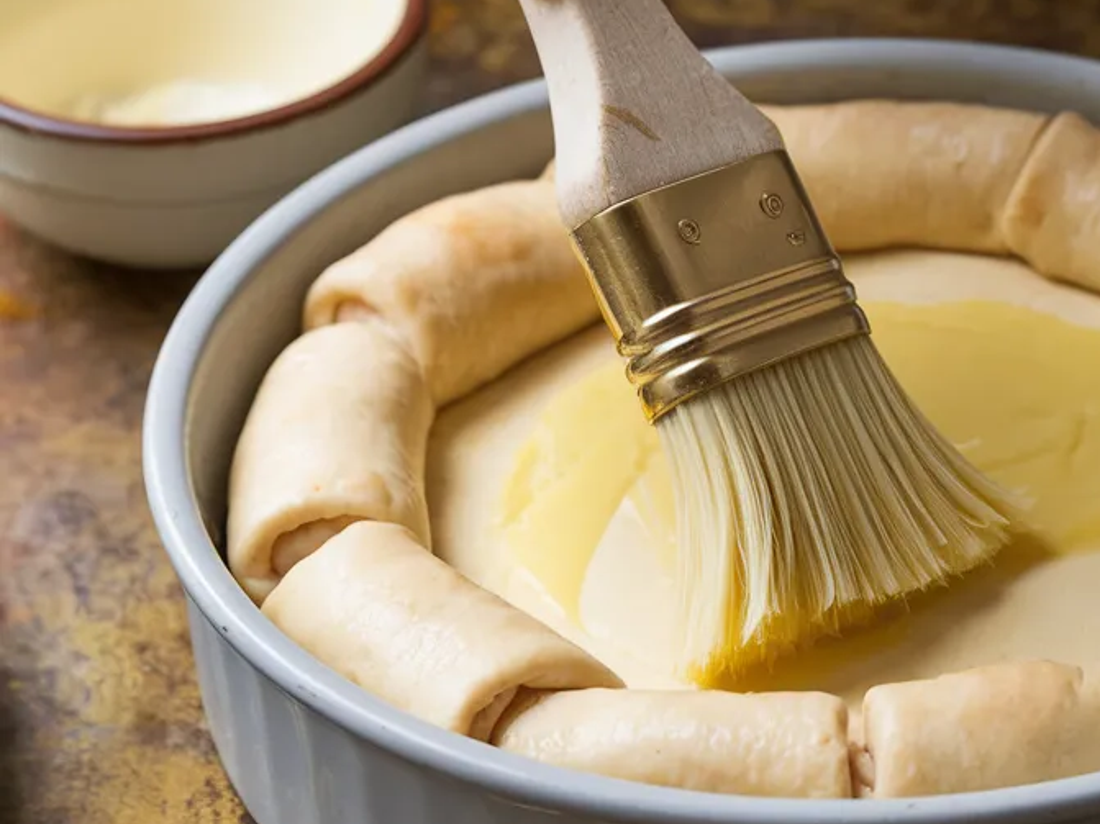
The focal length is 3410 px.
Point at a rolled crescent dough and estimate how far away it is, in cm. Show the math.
Location: (420, 631)
Edges: (286, 577), (615, 685)
Size in pixels = √((615 - 286)² + (685 - 577)²) = 346 px
True size ≈ 6.0 cm
Depth = focal length × true size / size in pixels = 3410 × 6.0 / 346 = 59.1 cm
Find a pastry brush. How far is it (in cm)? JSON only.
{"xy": [736, 333], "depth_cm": 59.8}
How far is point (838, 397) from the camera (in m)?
0.613
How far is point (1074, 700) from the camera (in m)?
0.570
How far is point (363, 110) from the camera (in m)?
0.734
